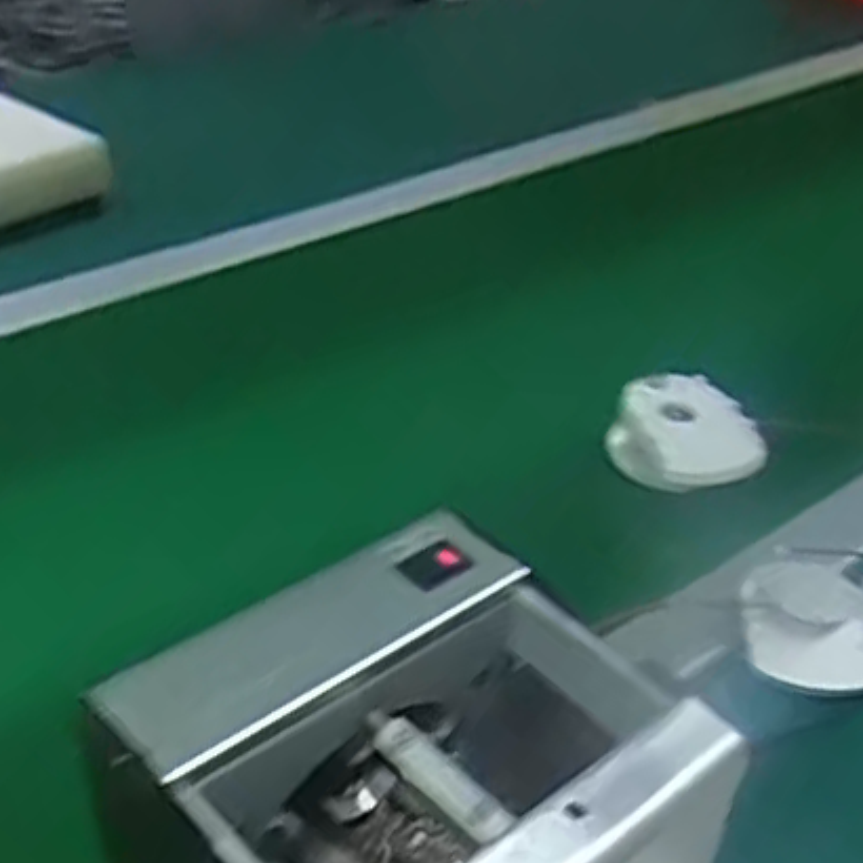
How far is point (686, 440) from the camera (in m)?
0.641
